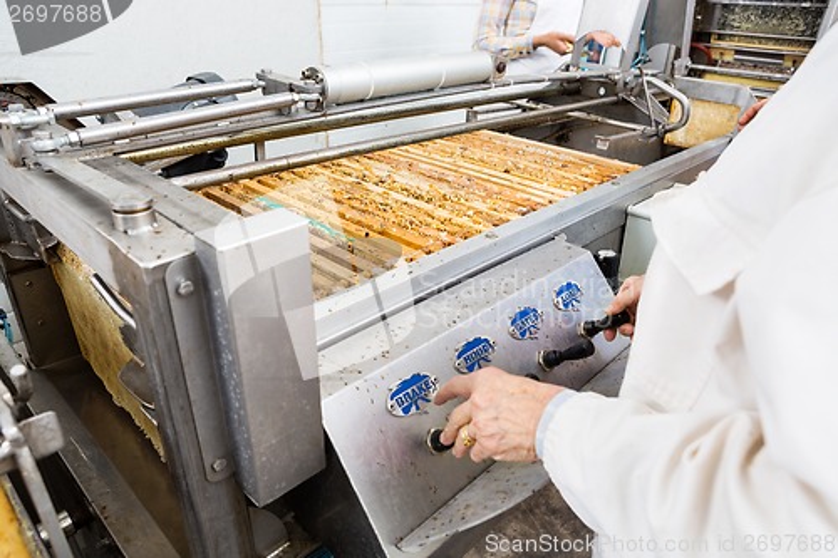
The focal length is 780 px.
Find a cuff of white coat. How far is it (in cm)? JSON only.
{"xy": [550, 418], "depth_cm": 92.4}
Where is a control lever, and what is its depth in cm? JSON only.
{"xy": [565, 354], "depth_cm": 119.3}
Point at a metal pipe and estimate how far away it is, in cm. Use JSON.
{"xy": [352, 116], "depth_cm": 154.0}
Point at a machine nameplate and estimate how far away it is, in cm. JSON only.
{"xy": [413, 394], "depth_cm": 105.7}
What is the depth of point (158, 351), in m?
0.87
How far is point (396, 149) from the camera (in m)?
1.79
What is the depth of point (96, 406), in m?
1.39
